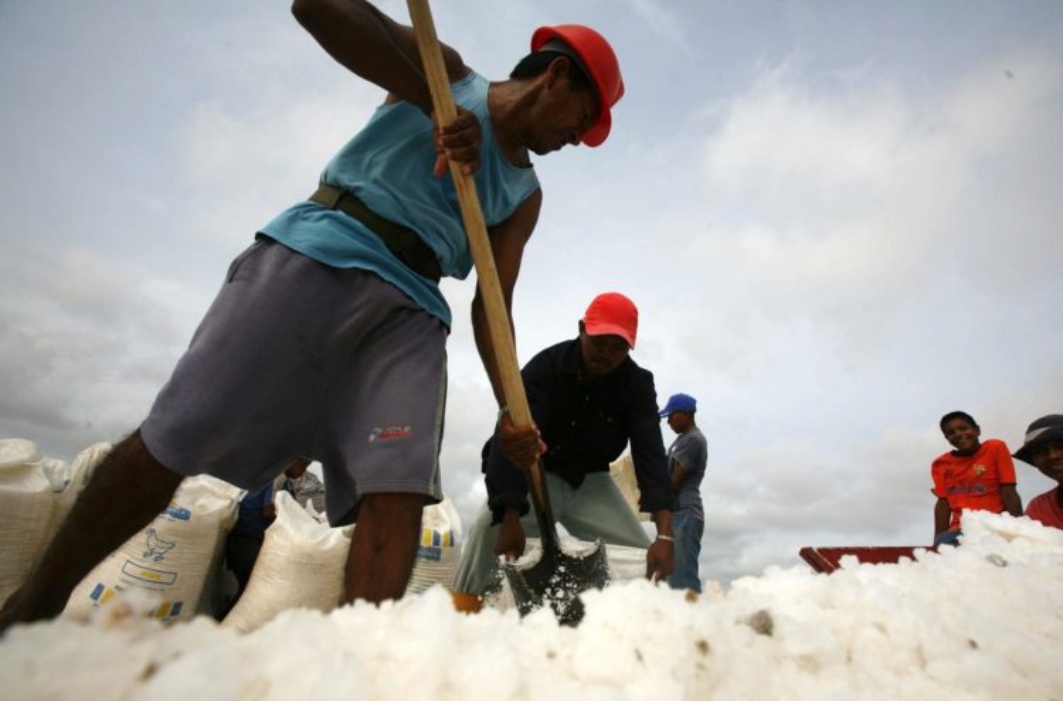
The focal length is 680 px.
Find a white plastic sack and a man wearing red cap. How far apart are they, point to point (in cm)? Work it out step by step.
White plastic sack: pixel (166, 554), depth: about 237.2 cm
Man wearing red cap: pixel (578, 451), depth: about 256.9 cm
Difference in the image plane: about 149.5 cm
Depth difference = 256.9 - 237.2 = 19.7 cm
Straight-line distance = sqrt(difference in the image plane^2 + depth difference^2) = sqrt(149.5^2 + 19.7^2) = 150.8 cm
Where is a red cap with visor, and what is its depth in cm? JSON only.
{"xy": [593, 67], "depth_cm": 155.6}
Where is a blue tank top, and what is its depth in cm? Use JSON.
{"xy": [406, 198], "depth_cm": 141.8}
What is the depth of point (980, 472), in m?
3.469
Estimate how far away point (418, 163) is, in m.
1.462
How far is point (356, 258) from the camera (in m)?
1.326
